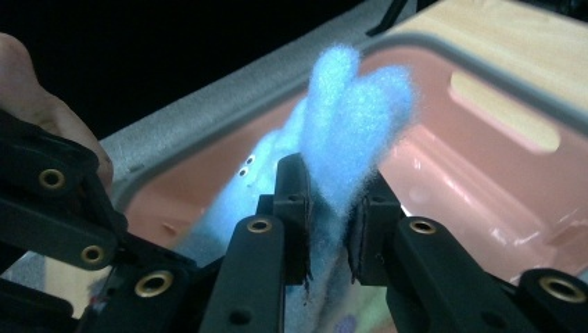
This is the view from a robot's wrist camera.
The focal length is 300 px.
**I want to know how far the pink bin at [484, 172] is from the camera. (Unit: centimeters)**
23.7

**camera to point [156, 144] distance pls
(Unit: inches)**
43.0

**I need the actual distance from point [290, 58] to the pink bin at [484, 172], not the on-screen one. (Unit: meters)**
1.074

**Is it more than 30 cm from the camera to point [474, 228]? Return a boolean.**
false

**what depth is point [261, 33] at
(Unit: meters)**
1.159

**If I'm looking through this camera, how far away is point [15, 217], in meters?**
0.073

